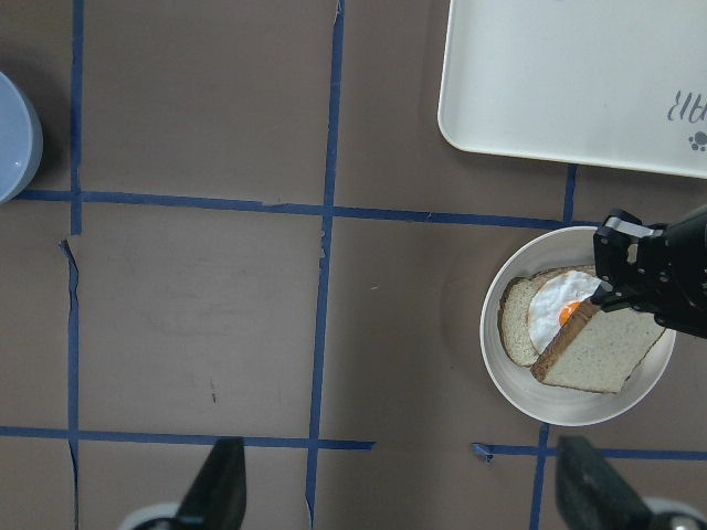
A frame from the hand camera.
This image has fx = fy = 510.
Input: Hand frame: the plate near (566,247)'s up/down offset from the tool axis in centimeters?
Output: Up: 3.7 cm.
Input: How far to the side of the end effector does the bread near (600,347) lie in centimeters?
Output: Right: 20.2 cm.
Input: How much more forward travel do the fingers need to be level with the plate near (566,247) in centimeters?
Output: 35.5 cm.
Input: I'd like the distance from the camera to the bread near (600,347). Answer in centimeters.
Output: 45.6 cm.
Input: how far ahead along the gripper direction is the egg slice
Answer in centimeters.
Output: 33.9 cm.
Input: I need to line up with the plate near (566,247). How far sideways in centimeters?
Output: Right: 19.2 cm.
